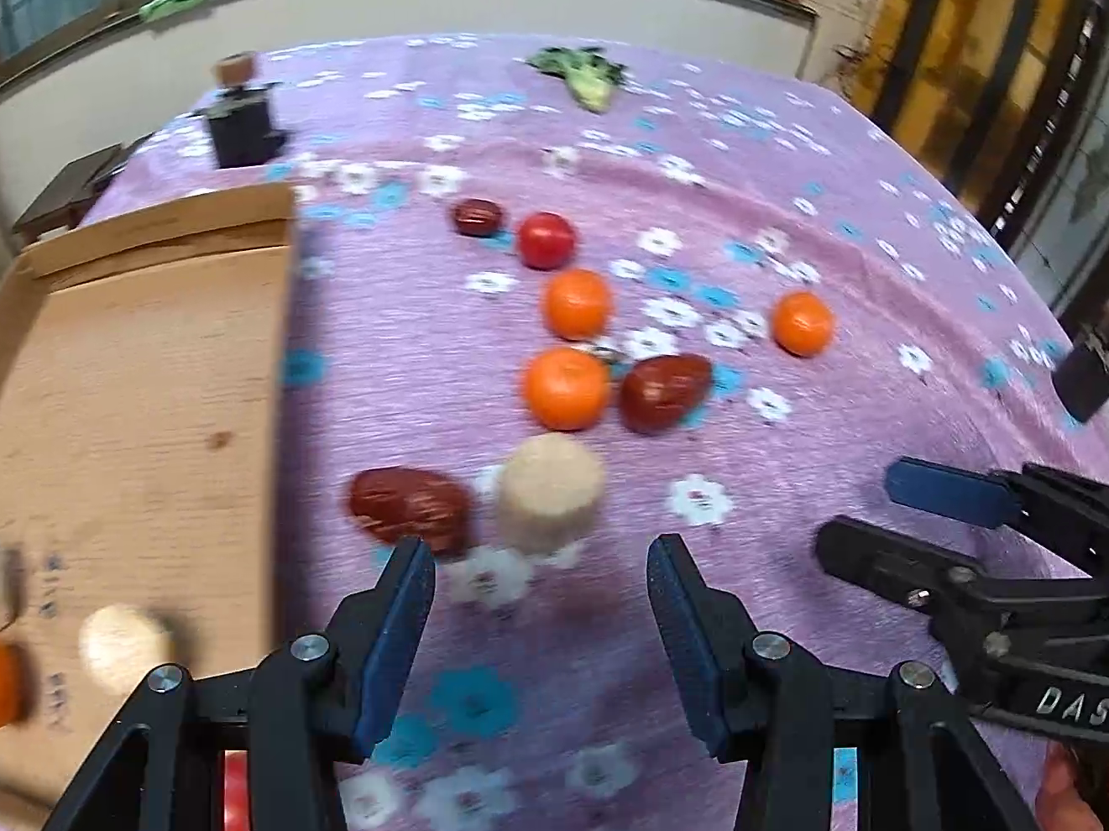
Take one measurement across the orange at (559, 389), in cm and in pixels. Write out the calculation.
Physical size ~ 3.3 cm
Edge pixels: (522, 389), (609, 389)
Size in the image = 609 - 522 = 87 px
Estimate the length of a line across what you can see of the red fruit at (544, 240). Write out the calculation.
Physical size ~ 3.0 cm
Edge pixels: (517, 240), (576, 240)
Size in the image = 576 - 517 = 59 px
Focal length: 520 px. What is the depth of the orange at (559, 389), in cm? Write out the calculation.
Depth = focal length * physical size / size in the image = 520 * 3.3 / 87 = 19.7 cm
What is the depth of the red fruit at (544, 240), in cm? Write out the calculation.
Depth = focal length * physical size / size in the image = 520 * 3.0 / 59 = 26.4 cm
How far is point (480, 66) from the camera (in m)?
0.48
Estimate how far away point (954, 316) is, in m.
0.25
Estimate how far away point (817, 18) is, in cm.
99.7
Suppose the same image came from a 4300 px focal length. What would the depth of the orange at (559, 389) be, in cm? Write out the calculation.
Depth = focal length * physical size / size in the image = 4300 * 3.3 / 87 = 163.1 cm
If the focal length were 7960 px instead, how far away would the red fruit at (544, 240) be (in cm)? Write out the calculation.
Depth = focal length * physical size / size in the image = 7960 * 3.0 / 59 = 404.7 cm
